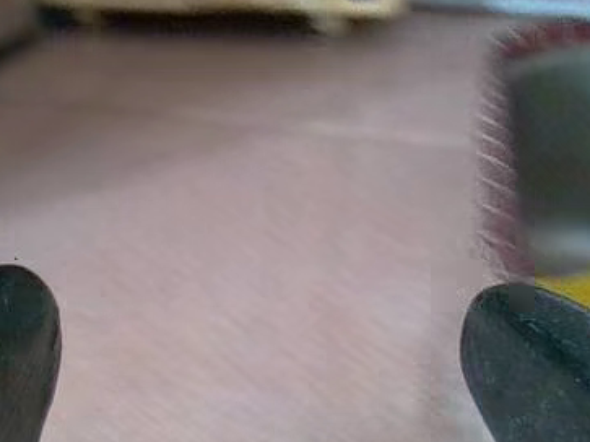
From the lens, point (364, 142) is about 29.1 centimetres away.
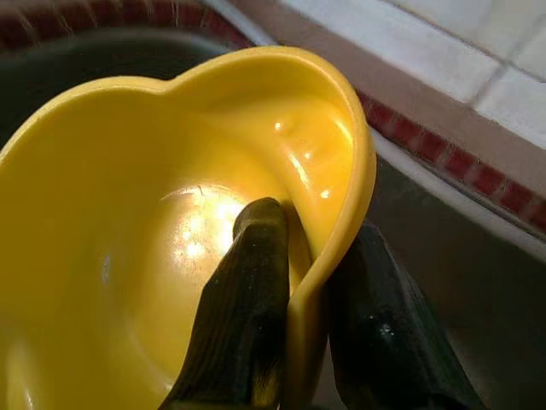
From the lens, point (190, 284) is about 11.5 centimetres away.
